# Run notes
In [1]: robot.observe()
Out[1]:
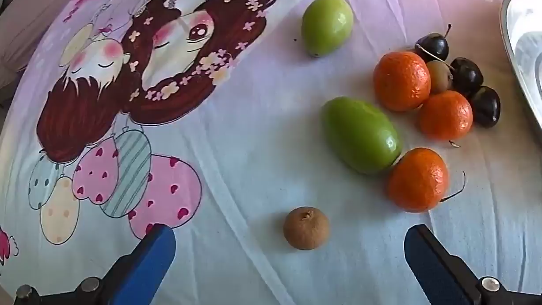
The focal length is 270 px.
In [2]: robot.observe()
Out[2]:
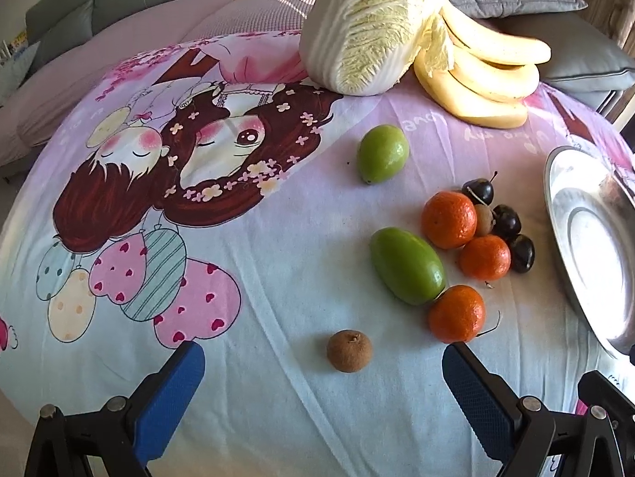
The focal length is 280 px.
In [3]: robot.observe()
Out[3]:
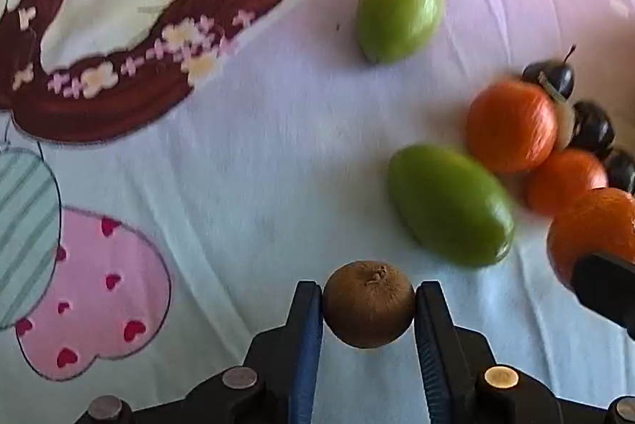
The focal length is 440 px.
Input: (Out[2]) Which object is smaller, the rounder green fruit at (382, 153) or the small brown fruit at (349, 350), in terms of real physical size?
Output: The small brown fruit.
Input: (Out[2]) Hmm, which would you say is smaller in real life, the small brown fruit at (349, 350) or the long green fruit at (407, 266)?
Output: The small brown fruit.
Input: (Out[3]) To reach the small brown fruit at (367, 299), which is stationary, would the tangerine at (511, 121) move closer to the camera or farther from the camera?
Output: Closer.
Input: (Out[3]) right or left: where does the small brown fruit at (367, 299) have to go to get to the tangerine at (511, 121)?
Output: Right.
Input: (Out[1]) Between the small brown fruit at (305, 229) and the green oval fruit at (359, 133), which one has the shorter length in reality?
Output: The small brown fruit.
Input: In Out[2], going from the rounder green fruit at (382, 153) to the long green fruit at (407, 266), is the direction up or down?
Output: Down.
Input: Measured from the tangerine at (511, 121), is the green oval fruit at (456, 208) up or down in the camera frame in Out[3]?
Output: Down.
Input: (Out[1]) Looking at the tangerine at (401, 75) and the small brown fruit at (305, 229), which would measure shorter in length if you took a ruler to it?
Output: The small brown fruit.
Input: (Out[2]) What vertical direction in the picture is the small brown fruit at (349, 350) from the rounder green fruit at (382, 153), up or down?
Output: Down.
